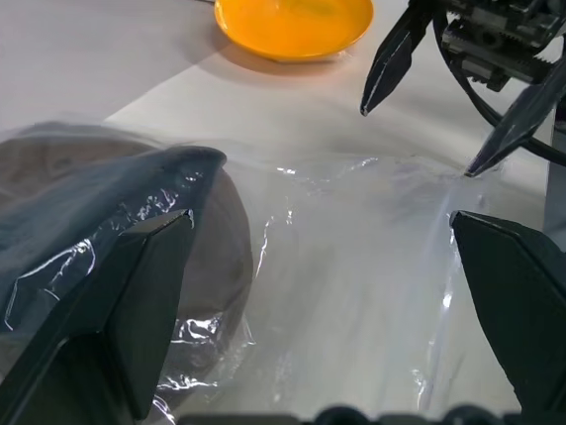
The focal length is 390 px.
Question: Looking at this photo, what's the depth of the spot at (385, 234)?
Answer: Approx. 11.4 in

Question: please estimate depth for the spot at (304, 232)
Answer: Approx. 11.1 in

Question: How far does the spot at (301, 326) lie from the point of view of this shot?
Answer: Approx. 9.3 in

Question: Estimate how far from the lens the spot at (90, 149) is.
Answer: Approx. 10.7 in

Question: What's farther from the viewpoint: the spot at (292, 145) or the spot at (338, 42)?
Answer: The spot at (338, 42)

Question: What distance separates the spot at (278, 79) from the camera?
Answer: Approx. 16.7 in

